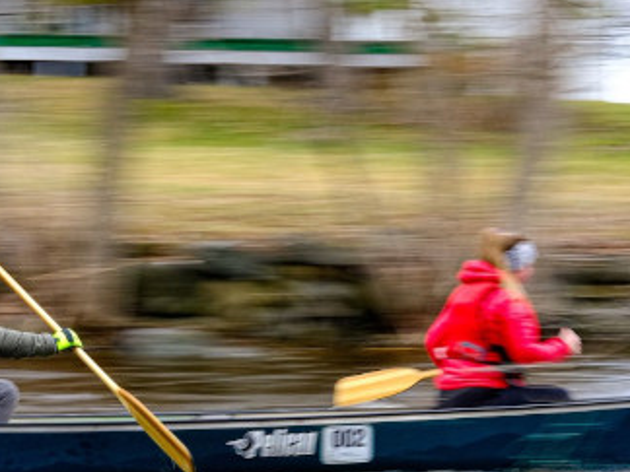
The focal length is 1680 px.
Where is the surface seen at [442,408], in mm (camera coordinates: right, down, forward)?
(653, 887, 8634)

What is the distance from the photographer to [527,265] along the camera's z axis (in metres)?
8.46

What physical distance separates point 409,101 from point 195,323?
9.65 ft

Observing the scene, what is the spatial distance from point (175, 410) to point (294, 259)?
475 centimetres

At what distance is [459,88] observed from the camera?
15217 millimetres

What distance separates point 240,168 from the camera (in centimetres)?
2184

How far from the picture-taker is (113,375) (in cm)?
1383

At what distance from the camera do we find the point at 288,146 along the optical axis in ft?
78.5

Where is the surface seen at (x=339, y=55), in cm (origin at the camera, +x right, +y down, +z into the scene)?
(22, -165, 1544)

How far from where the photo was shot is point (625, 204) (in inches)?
791

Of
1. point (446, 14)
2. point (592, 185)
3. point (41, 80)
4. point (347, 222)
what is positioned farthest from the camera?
point (41, 80)

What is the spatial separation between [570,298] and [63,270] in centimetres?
493

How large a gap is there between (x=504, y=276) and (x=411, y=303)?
7309 mm

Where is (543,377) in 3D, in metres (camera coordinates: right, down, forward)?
(1.86, 1.16, 13.75)

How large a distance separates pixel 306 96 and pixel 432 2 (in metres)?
3.12

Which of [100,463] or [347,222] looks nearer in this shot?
[100,463]

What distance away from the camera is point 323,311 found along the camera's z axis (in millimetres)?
16309

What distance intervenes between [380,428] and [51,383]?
5.58 meters

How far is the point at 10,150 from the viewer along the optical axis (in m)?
16.6

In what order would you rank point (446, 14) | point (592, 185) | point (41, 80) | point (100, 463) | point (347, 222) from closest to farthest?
point (100, 463)
point (446, 14)
point (347, 222)
point (592, 185)
point (41, 80)

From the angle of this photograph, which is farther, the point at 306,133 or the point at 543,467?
the point at 306,133

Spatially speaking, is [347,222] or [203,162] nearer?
[347,222]

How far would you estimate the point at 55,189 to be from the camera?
1723 cm
